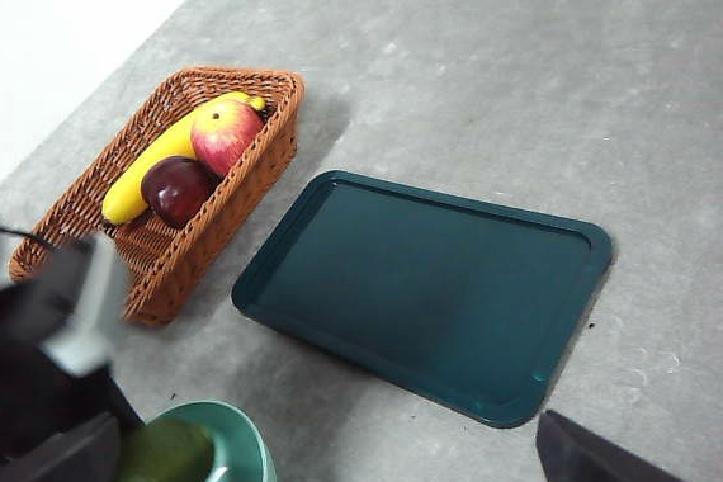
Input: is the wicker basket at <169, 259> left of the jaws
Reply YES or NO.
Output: YES
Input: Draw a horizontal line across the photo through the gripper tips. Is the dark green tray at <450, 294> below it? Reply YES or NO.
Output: NO
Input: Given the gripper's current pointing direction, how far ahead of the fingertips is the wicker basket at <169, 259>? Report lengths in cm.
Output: 32.9 centimetres
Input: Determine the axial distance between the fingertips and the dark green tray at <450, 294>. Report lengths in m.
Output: 0.278 metres
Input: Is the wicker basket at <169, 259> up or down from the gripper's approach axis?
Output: Down
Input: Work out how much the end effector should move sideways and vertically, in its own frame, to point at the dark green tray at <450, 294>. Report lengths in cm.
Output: Right 8.9 centimetres, then down 7.8 centimetres
